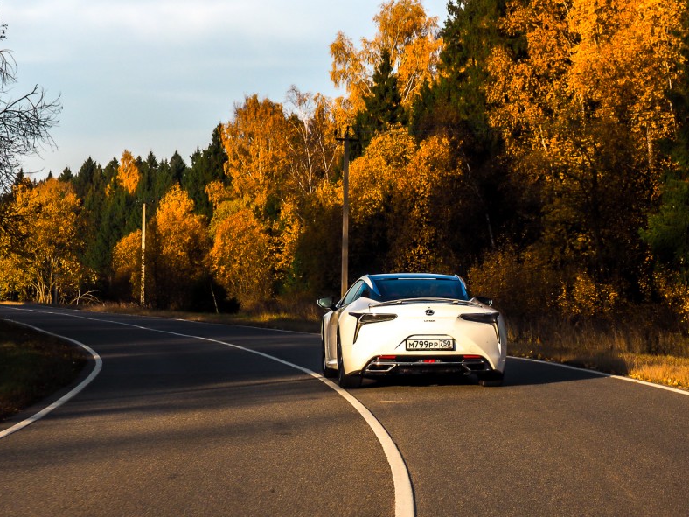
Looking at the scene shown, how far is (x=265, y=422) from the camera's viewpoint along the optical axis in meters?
9.67

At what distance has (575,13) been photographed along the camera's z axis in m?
33.8

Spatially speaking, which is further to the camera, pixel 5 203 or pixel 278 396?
pixel 5 203

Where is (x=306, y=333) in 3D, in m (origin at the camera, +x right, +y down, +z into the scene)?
(-1.15, 2.27, 28.77)

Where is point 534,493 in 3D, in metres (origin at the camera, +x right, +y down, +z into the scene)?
(1.26, 1.56, 6.28)

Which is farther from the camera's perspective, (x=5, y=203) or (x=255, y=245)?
(x=255, y=245)

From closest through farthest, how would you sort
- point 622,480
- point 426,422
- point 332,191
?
point 622,480 < point 426,422 < point 332,191

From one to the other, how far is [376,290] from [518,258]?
2535 centimetres

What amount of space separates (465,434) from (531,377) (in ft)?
17.9

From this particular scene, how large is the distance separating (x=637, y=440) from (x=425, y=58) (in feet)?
166

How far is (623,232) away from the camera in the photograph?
3099 centimetres

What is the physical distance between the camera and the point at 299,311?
41964 millimetres

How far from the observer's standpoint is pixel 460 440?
842cm

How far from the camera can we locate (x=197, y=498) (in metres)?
6.21

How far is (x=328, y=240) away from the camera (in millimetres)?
44481

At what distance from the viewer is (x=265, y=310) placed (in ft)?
158

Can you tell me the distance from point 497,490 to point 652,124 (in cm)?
2607

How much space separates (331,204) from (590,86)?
1673cm

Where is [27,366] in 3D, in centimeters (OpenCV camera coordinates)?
(-532, 182, 1604)

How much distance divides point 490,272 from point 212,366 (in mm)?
18561

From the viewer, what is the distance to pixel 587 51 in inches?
1240

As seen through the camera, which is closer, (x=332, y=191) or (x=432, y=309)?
(x=432, y=309)

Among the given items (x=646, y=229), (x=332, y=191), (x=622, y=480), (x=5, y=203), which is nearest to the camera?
(x=622, y=480)
